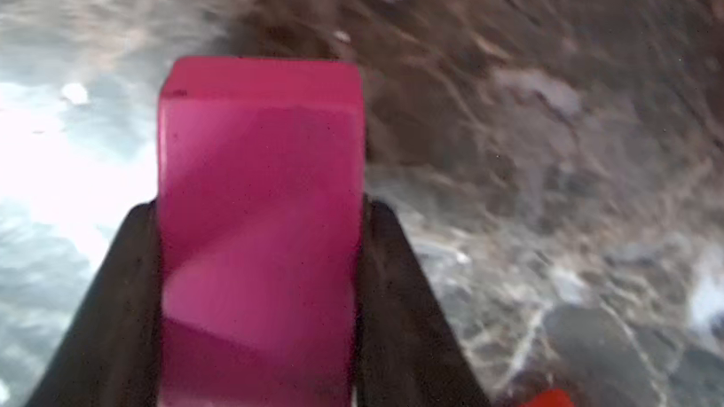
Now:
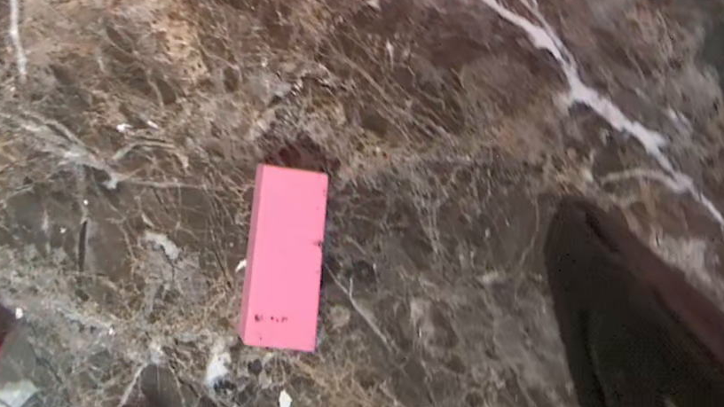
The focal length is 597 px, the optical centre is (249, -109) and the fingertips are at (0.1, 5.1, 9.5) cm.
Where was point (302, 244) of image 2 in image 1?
out of view
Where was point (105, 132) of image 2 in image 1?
out of view
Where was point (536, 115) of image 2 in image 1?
out of view
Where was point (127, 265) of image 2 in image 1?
[466, 140]
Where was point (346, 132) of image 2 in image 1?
out of view
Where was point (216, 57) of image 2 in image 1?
out of view
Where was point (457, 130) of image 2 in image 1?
out of view
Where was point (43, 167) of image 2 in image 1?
out of view
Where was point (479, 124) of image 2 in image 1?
out of view
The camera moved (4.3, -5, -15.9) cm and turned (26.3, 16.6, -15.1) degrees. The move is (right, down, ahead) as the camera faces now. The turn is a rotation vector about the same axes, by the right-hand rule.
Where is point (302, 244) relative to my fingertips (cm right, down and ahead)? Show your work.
In image 1: out of view, so can't triangulate
Depth ≈ 24.3 cm
Right of the camera ≈ 2.1 cm
Down from the camera ≈ 13.4 cm
Offset = (right, down, depth) - fingertips = (2.1, 13.4, 24.3) - (0.1, 5.1, 9.5) = (2.0, 8.3, 14.8) cm
Between the fingers? no
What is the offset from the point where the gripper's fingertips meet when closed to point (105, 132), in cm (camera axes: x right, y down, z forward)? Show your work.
In image 1: out of view, so can't triangulate
Depth ≈ 25.4 cm
Right of the camera ≈ -6.2 cm
Down from the camera ≈ 9.6 cm
Offset = (right, down, depth) - fingertips = (-6.2, 9.6, 25.4) - (0.1, 5.1, 9.5) = (-6.3, 4.5, 15.9) cm
Between the fingers? no
